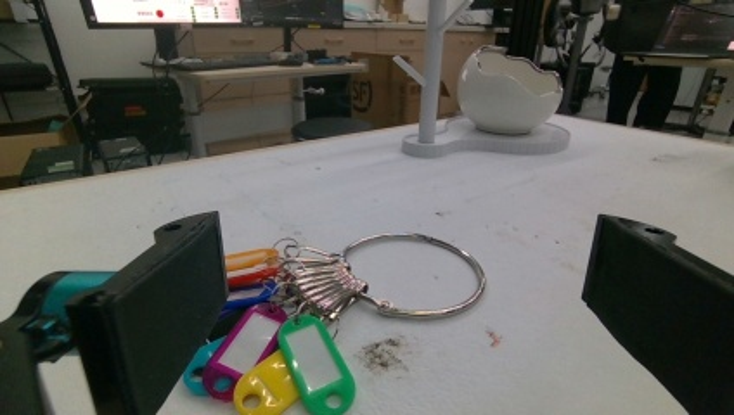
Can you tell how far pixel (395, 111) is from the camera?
Approx. 2130 mm.

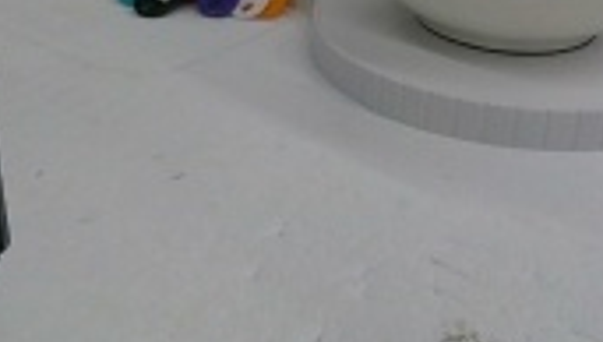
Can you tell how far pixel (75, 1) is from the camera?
Approx. 378 mm.

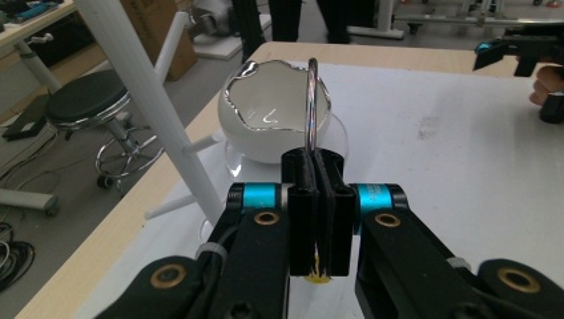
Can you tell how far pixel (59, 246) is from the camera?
Approx. 1133 mm.

